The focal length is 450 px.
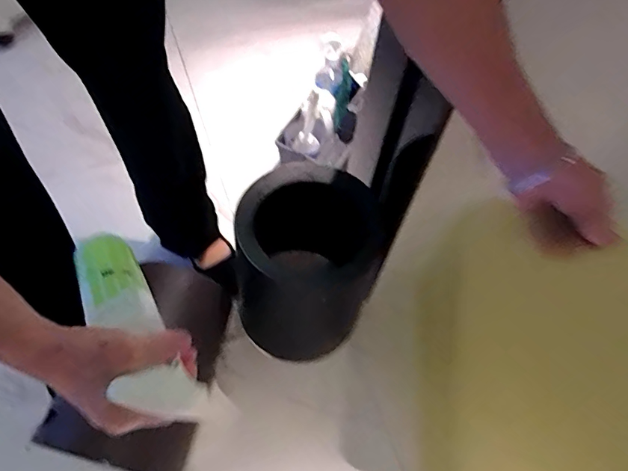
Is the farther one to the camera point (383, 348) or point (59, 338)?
point (383, 348)

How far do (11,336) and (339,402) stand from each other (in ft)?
2.301

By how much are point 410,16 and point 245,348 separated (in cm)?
73.9

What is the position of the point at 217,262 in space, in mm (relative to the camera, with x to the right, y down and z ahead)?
(-223, 62, 1020)

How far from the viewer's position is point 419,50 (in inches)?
15.30

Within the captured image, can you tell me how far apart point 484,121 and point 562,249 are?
16.4cm

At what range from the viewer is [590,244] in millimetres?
452

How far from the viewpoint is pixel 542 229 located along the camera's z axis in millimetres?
475

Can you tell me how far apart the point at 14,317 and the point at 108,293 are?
0.339 ft

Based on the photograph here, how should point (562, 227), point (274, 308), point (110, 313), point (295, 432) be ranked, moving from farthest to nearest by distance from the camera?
point (274, 308), point (295, 432), point (562, 227), point (110, 313)

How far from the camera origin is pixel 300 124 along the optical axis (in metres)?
1.078

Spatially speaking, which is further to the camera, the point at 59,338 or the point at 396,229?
the point at 396,229

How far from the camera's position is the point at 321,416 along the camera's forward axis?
2.892 ft

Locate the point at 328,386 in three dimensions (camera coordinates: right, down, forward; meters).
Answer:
(0.030, 0.314, 0.911)

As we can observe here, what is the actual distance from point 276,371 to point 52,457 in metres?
0.449

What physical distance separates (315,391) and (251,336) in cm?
17.7

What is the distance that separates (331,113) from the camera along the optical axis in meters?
1.144

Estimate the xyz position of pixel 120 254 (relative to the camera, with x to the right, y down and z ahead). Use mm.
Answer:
(-209, 21, 477)

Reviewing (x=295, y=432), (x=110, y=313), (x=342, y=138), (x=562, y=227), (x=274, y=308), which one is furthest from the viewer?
(x=342, y=138)

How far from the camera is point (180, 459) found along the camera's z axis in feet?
2.326

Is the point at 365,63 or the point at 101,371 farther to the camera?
the point at 365,63

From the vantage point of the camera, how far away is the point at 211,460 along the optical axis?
0.817m

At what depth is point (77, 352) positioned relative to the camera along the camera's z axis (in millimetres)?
315
